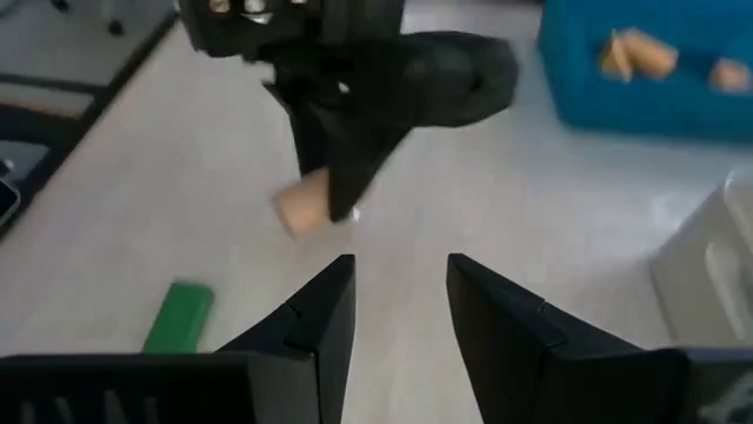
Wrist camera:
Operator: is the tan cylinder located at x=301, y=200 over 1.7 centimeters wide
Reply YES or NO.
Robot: YES
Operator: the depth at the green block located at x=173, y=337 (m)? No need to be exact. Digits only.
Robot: 0.21
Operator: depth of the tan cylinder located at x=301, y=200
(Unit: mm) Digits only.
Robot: 218
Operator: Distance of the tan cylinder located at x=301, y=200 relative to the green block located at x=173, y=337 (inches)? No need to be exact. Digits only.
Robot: 4
